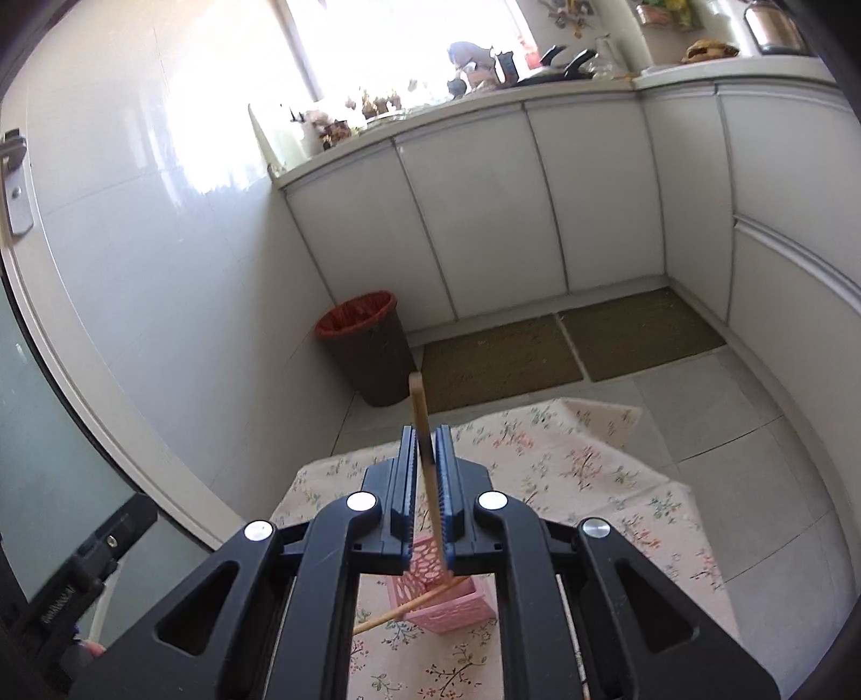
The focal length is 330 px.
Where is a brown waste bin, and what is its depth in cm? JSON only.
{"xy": [363, 334], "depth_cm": 88.4}
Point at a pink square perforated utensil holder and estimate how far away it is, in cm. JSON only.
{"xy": [467, 603], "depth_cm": 20.7}
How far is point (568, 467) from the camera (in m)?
0.370
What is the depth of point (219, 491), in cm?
52.3
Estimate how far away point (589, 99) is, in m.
0.667
